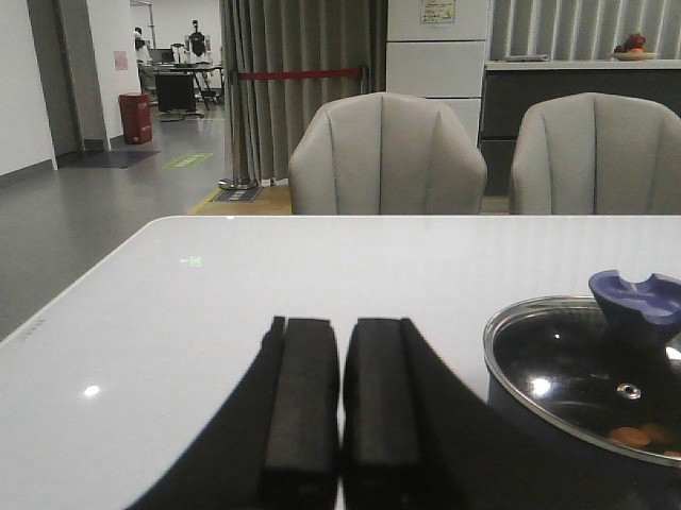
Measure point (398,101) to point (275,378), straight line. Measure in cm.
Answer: roughly 131 centimetres
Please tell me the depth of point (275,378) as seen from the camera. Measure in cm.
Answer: roughly 9 centimetres
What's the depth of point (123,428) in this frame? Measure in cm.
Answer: roughly 40 centimetres
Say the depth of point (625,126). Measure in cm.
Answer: roughly 126 centimetres
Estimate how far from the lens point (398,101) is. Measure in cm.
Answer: roughly 134 centimetres
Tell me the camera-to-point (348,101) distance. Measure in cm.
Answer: roughly 135 centimetres
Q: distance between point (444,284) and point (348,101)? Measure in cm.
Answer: roughly 82 centimetres
